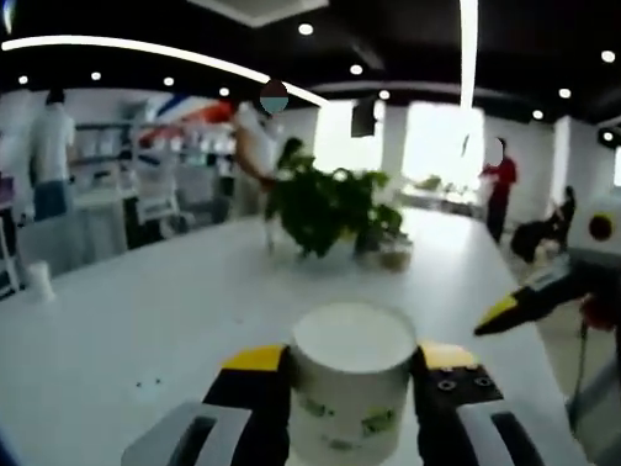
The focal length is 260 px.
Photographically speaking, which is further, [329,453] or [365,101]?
[365,101]

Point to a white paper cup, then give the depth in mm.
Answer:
[351,391], 83 mm

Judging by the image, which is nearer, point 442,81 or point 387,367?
point 387,367

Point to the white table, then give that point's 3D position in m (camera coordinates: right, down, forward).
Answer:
(132, 326), at (-0.354, 0.176, 0.402)

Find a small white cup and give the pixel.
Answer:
(42, 280)

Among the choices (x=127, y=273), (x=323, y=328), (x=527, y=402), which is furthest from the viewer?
(x=127, y=273)

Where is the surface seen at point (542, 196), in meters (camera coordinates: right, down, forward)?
(4.312, -0.706, 3.466)

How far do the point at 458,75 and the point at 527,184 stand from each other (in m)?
2.401

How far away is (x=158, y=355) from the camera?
34.4 centimetres

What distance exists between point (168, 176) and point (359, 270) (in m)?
2.345

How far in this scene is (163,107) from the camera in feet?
13.280

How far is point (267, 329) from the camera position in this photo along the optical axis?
1.481 ft

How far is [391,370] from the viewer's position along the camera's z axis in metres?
0.083

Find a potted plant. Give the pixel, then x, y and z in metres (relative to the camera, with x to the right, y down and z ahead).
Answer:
(325, 208), at (0.038, -0.059, 0.641)

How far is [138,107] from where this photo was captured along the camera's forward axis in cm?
361.7

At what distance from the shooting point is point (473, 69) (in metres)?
2.380

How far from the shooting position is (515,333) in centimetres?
39.2

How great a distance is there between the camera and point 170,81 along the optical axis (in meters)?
3.916

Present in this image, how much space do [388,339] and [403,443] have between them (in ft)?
0.811

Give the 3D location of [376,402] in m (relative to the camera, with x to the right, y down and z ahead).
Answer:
(0.023, 0.065, 0.083)

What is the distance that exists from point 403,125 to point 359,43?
2170 millimetres
